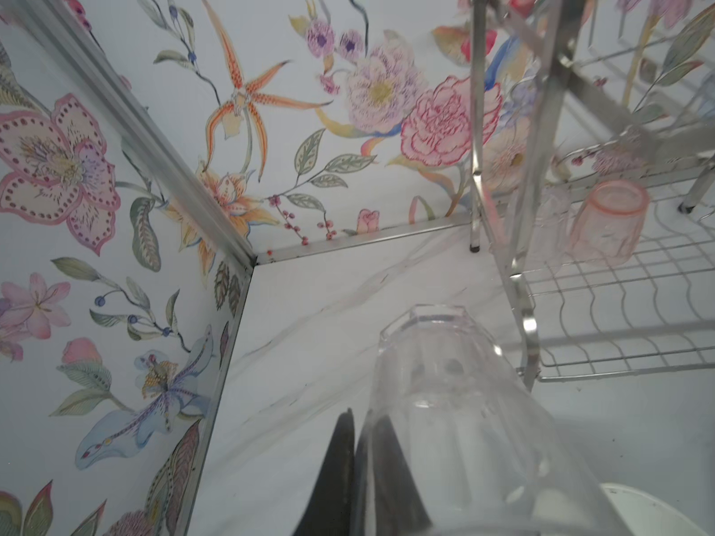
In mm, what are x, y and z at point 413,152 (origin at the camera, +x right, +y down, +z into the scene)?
(95, -182, 501)

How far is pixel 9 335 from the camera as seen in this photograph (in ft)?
0.978

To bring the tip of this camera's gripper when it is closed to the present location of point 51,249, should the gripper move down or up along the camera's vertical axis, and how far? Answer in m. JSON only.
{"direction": "up", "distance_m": 0.067}

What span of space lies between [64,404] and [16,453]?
0.157ft

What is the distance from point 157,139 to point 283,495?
496mm

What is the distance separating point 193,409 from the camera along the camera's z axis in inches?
19.53

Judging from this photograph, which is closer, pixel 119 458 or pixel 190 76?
pixel 119 458

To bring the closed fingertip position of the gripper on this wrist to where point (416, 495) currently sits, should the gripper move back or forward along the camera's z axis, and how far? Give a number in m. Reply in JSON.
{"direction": "back", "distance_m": 0.030}

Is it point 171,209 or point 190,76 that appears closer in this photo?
point 190,76

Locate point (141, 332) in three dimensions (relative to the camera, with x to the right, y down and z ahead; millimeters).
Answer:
(-299, 83, 428)

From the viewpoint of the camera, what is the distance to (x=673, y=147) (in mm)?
116

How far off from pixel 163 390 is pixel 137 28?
450mm

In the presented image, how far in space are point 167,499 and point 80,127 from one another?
0.474m

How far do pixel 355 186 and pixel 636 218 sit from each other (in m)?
0.394

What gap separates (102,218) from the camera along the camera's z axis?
39.6 centimetres

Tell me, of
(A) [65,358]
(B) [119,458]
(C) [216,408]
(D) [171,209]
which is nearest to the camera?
(A) [65,358]

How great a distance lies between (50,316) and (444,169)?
0.560 m

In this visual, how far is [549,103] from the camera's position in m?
0.167

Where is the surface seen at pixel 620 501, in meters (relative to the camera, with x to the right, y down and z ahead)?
(0.208, 0.172, 0.237)

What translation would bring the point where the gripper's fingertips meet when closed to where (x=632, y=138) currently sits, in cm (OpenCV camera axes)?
(11.8, -10.1, 3.1)

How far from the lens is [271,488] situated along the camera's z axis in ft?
1.261

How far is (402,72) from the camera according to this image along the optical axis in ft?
1.361

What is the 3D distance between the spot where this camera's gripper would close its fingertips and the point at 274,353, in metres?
0.430

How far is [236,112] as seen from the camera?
0.449m

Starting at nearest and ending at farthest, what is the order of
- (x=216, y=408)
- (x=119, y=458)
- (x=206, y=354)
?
(x=119, y=458), (x=216, y=408), (x=206, y=354)

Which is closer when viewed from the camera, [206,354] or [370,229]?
[206,354]

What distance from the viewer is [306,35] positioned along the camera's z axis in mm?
379
